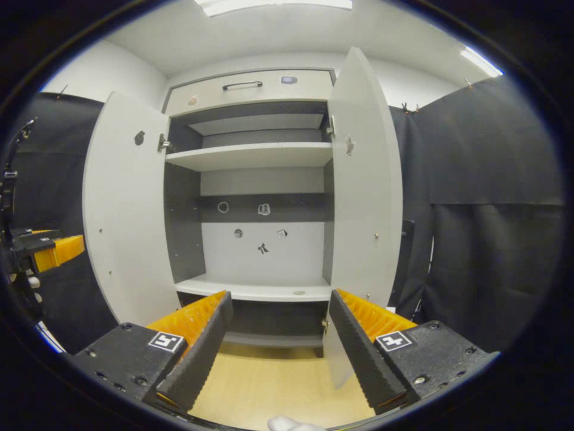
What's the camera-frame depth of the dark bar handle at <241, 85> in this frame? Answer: Approx. 42.4 centimetres
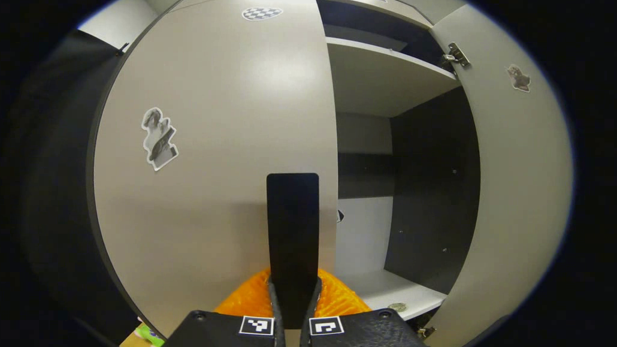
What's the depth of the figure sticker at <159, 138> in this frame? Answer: Approx. 12.7 centimetres
